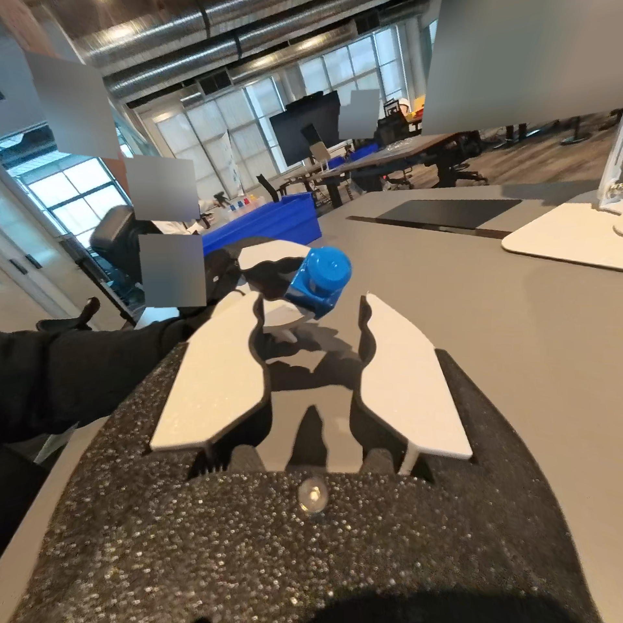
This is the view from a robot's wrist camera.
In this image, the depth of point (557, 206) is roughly 33.3 cm.
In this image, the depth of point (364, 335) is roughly 10.0 cm.
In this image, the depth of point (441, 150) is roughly 230.6 cm.
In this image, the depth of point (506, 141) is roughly 394.0 cm.
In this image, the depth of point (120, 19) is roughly 321.1 cm.
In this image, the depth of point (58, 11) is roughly 284.0 cm.
